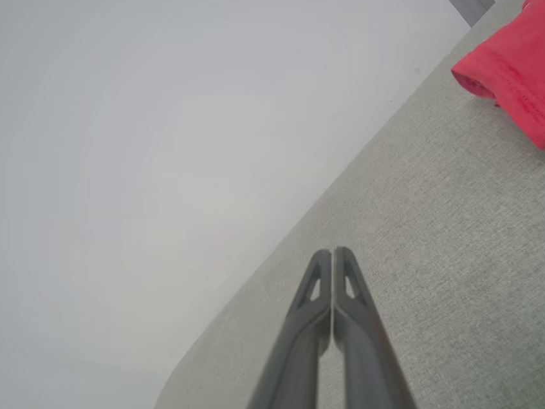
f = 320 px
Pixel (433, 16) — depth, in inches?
It's about 19.5 inches away.
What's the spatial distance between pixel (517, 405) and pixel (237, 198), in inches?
Approximately 23.0 inches.
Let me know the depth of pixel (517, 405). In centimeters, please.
It's roughly 12.4 centimeters from the lens.
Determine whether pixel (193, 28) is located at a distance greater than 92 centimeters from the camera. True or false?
false
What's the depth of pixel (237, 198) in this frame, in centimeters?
Around 67.1 centimeters.
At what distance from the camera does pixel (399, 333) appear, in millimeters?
The depth is 196 millimeters.
